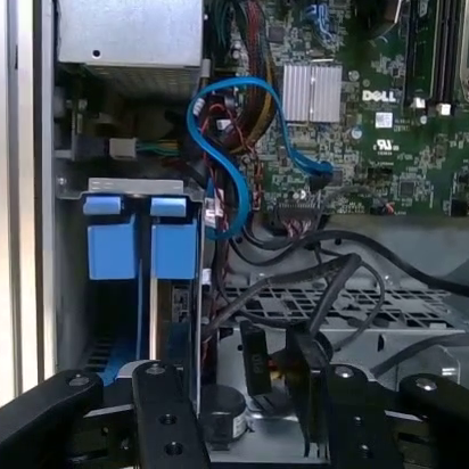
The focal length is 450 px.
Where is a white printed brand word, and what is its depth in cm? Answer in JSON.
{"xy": [385, 96], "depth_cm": 34.6}
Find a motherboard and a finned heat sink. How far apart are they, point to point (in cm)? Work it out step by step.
Motherboard: at (428, 149), depth ≈ 35.4 cm
Finned heat sink: at (313, 93), depth ≈ 33.7 cm
Gap in the image plane ≈ 10.3 cm
Depth gap = 35.4 − 33.7 = 1.7 cm
Total distance = √(gap in the image plane² + depth gap²) = √(10.3² + 1.7²) = 10.4 cm
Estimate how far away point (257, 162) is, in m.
0.347
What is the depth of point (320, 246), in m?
0.355
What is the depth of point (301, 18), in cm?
33.6
